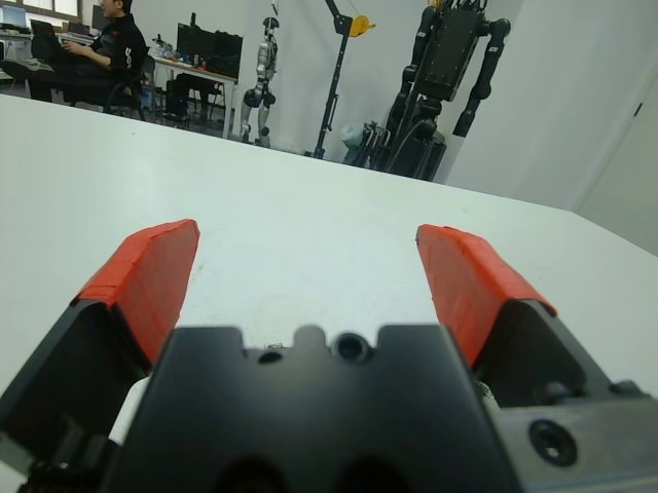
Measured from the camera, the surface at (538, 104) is 2.12 metres away.
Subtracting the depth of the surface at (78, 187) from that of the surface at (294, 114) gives 2.06 metres.
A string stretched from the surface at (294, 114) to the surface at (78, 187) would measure 2.31 metres.
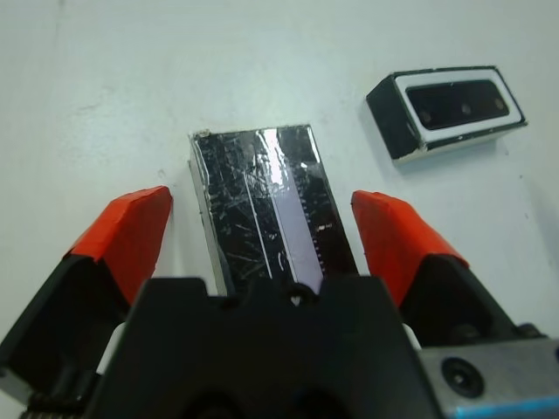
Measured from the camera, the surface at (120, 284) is 0.08 metres away.
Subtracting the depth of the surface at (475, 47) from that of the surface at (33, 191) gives -0.12 metres.
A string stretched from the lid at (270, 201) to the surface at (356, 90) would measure 0.14 metres.
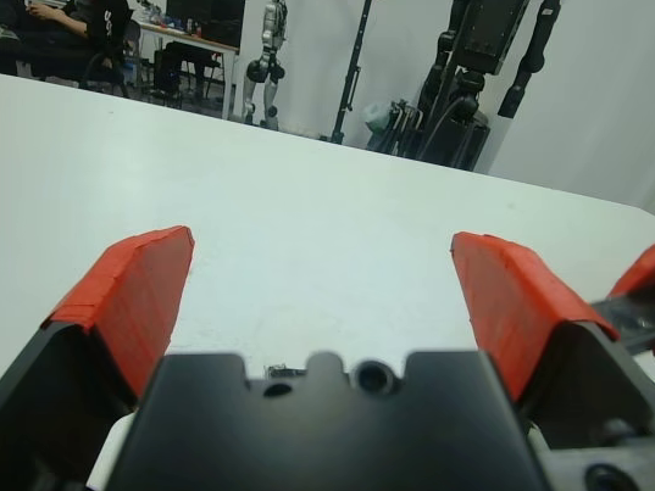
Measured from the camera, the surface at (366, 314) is 0.31 metres away.
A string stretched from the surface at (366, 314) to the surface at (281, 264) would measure 0.09 metres.
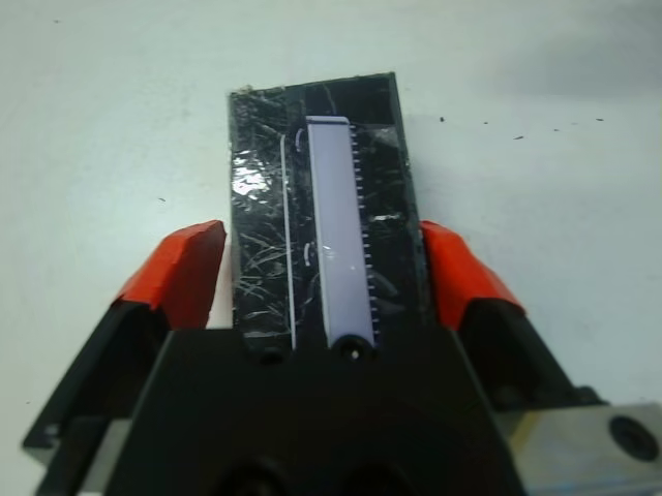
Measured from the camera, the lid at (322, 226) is 0.10 metres away.
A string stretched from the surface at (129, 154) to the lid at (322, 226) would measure 0.13 metres.
